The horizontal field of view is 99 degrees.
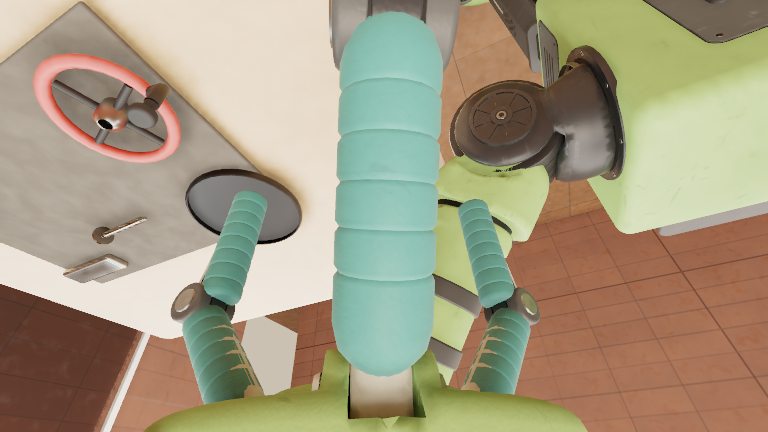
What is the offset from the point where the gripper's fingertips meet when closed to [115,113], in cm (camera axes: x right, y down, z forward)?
(-33.7, -10.6, 29.2)

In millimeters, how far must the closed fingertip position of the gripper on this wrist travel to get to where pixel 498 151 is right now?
180

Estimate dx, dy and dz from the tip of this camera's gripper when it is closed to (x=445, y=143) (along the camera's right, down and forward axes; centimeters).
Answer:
(37.2, -40.7, 183.2)

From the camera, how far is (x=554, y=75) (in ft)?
1.195

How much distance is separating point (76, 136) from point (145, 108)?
192mm

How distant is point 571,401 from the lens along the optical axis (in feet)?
6.241

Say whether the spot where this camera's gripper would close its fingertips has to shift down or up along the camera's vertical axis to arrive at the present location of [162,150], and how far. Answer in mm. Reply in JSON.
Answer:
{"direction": "up", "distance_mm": 69}

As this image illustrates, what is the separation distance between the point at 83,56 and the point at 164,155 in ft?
0.465

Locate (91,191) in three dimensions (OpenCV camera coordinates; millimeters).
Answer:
(-508, -43, 571)

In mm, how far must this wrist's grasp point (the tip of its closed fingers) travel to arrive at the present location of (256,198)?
52

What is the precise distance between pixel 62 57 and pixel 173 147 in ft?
0.464

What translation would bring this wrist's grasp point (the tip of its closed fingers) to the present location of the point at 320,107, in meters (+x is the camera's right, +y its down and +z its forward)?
(-0.086, -0.132, 0.348)

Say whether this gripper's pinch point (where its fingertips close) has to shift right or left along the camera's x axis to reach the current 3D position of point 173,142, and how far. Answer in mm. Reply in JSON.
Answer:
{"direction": "left", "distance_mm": 289}

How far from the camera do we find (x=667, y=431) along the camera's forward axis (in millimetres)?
1672

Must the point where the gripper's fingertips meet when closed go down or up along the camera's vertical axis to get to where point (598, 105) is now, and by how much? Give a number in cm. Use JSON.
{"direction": "up", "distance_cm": 6.0}

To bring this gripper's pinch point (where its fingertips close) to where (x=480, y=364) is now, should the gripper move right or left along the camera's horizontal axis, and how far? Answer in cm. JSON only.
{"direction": "right", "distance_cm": 3.5}

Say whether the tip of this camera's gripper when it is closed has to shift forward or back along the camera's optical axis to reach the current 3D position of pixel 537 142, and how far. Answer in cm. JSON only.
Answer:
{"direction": "forward", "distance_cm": 13.7}

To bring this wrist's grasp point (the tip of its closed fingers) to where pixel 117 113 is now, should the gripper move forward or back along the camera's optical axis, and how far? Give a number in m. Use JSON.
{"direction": "forward", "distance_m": 0.294}

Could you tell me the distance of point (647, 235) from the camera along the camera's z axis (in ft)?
7.329

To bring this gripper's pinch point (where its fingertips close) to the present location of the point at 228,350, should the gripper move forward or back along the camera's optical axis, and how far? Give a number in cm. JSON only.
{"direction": "back", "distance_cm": 3.3}
